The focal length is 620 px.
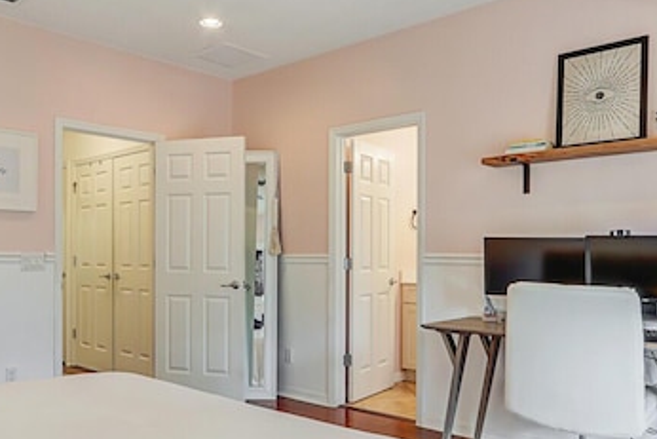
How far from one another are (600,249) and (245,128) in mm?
3013

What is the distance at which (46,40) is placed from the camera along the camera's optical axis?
4.07 meters

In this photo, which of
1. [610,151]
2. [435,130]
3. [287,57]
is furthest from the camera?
[287,57]

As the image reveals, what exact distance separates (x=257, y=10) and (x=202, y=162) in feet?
4.30

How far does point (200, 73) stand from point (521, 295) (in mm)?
3298

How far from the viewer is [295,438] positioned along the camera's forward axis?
1575mm

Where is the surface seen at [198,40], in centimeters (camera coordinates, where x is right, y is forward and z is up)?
(-91, 432, 125)

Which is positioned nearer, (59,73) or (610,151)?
(610,151)

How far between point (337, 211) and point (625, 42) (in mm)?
2139

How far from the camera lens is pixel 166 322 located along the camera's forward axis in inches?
187

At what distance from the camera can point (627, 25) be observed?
10.6ft

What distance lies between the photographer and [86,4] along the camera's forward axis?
3673mm

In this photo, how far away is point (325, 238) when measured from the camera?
4.59 m

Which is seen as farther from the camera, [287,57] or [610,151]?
[287,57]

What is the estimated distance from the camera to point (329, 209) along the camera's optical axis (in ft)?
15.0

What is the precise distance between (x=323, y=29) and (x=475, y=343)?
2226 millimetres

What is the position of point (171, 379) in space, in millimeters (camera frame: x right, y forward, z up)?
(-1189, 4699, -1205)

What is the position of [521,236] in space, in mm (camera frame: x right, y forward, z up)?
(1082, 3547, -95)

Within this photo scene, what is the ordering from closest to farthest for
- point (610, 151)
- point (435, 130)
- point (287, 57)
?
point (610, 151), point (435, 130), point (287, 57)

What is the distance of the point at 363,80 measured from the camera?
172 inches

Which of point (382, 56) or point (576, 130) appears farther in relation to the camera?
point (382, 56)

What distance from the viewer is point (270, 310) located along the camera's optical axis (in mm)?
4711

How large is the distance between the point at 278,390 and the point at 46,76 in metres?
2.82
